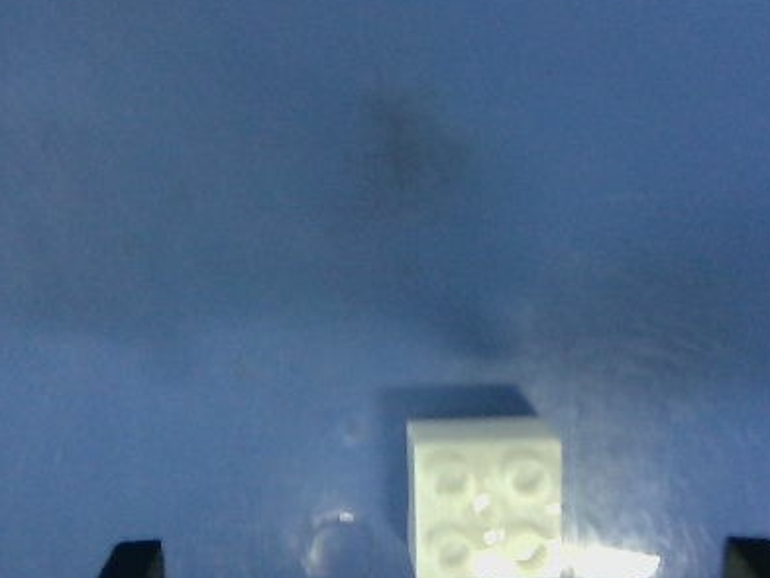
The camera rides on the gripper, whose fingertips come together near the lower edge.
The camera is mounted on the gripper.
Question: Looking at the image, is the block situated on the gripper's left or right?
Answer: right

Question: Aligning with the blue tray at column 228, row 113. Lateral correction? Vertical correction in cm? Just the number. Positive means right and down.
Answer: (-4.8, -7.7)

Question: I need the approach-axis distance from the fingertips to the block. Report lengths in cm. Just the number.
Answer: 4.7

Question: How far should I advance the hand so its fingertips are level with the blue tray in cm? Just the number.
Answer: 6.7

